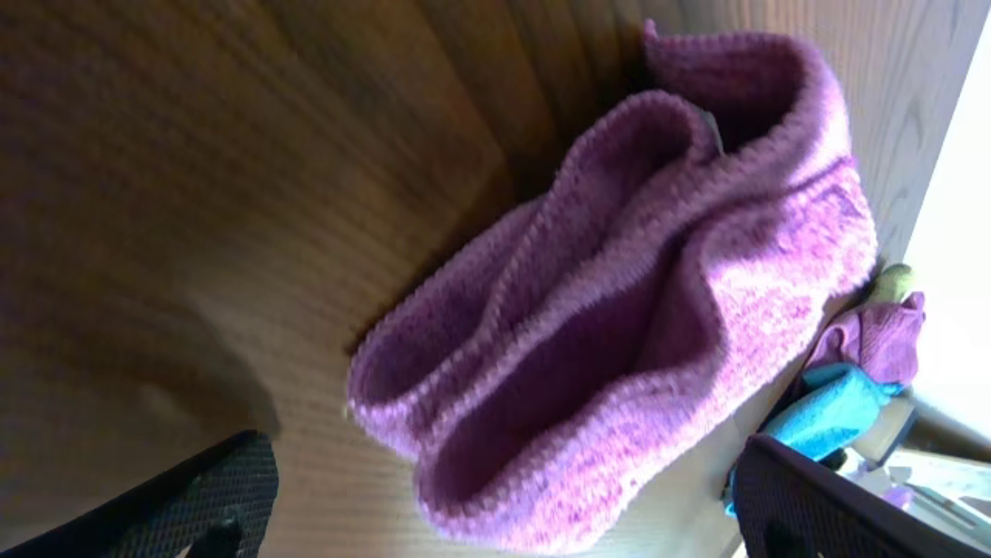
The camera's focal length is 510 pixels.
Q1. how much to nudge the hand left or right for the lilac microfibre cloth at (604, 324)
A1. Right by 2.1 cm.

Q2. vertical distance from gripper axis to the lilac microfibre cloth at (604, 324) (gripper frame)?
A2. Up by 2.2 cm.

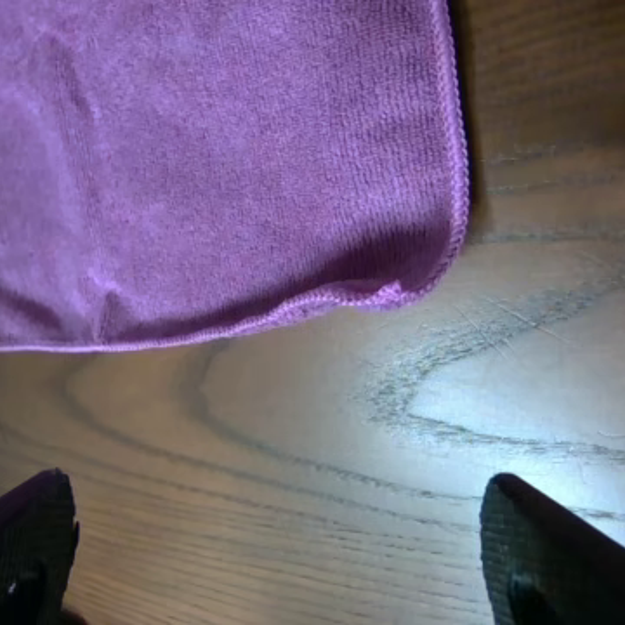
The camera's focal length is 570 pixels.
Q3. how much to nudge the hand left or right for the lilac microfibre cloth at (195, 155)
A3. Left by 3.0 cm.

Q4. vertical distance from gripper axis to the lilac microfibre cloth (gripper frame)?
A4. Up by 3.6 cm.

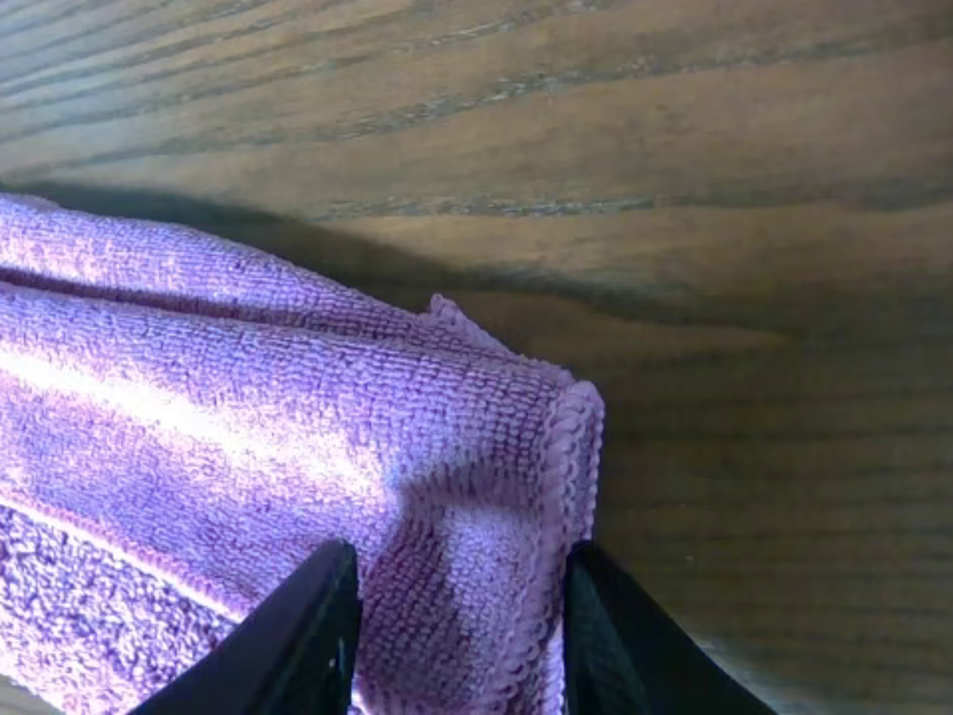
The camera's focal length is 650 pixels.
Q5. how much to nudge the hand left or right for the purple cloth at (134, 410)
A5. Left by 6.8 cm.

Q6. vertical distance from gripper axis to the purple cloth (gripper frame)?
A6. Up by 0.4 cm.

